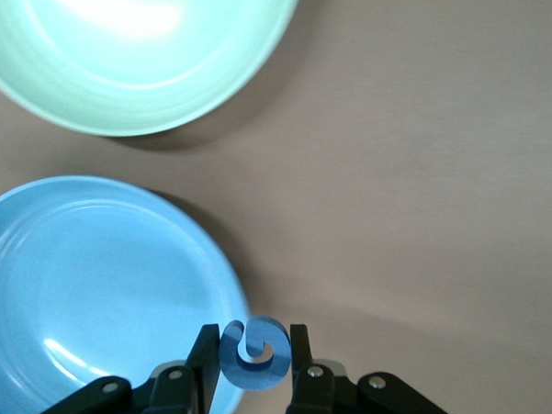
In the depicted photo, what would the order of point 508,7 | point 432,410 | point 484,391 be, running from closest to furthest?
1. point 432,410
2. point 508,7
3. point 484,391

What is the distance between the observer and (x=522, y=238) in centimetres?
22.2

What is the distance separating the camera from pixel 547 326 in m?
0.229

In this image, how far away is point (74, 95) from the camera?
21.6 cm

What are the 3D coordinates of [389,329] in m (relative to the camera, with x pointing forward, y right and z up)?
(0.239, 0.077, -0.083)

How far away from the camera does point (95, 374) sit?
9.96 inches

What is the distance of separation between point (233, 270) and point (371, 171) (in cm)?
10.9

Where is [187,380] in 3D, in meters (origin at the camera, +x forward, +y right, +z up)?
(0.112, -0.028, -0.055)

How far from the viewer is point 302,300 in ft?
0.788

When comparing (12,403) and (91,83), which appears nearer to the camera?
(91,83)

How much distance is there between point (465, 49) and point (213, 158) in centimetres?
16.4

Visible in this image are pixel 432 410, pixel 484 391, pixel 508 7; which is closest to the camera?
pixel 432 410

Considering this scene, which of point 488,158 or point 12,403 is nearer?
point 488,158

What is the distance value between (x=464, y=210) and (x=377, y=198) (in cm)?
5.4

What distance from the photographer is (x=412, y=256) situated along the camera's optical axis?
22.9 centimetres

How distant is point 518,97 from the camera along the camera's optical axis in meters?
0.209

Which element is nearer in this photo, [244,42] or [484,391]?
[244,42]

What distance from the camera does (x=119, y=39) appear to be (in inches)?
8.71

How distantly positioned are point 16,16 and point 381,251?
0.270m

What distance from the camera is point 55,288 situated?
0.245 m

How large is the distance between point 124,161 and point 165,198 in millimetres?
36

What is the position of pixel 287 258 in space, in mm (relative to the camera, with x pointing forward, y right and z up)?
(236, 8, -34)

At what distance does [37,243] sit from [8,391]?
4.17 inches
